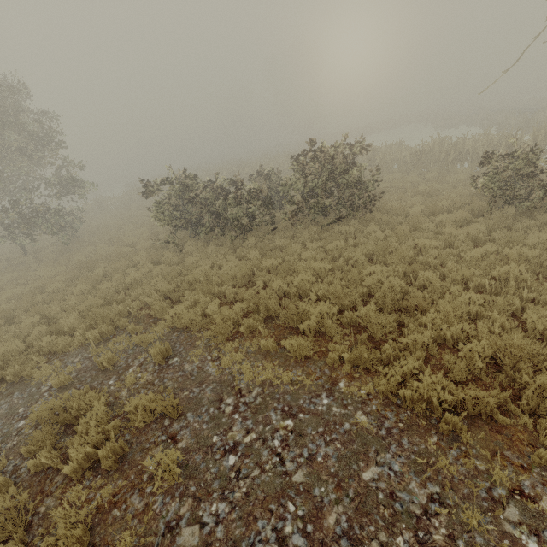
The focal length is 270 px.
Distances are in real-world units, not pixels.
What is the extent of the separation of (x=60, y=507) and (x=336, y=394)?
15.4 ft

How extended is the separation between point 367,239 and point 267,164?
18508 millimetres

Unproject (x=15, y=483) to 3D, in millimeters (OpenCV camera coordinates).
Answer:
(-4431, 3608, 4703)

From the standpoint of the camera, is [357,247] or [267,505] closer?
[267,505]

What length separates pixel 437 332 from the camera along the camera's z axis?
544cm

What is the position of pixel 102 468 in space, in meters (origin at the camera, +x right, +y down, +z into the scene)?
(-2.88, 3.30, 4.62)

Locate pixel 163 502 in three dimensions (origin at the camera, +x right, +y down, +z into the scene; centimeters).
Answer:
(-160, 334, 399)

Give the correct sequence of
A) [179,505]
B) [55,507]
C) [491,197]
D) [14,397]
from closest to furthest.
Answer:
[179,505], [55,507], [14,397], [491,197]

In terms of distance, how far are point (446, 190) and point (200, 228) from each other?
11.5 metres

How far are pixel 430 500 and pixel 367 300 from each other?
436cm

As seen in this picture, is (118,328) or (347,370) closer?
(347,370)

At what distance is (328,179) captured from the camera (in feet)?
34.9

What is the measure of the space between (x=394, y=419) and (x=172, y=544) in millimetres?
3548

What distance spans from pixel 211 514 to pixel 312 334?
368cm

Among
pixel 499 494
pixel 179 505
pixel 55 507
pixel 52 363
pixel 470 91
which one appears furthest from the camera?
pixel 470 91

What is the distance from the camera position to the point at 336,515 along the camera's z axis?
346 cm

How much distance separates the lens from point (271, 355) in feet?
20.1

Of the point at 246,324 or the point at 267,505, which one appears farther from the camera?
the point at 246,324

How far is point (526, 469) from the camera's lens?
3.48 meters

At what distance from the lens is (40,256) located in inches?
648

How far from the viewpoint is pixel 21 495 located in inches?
160
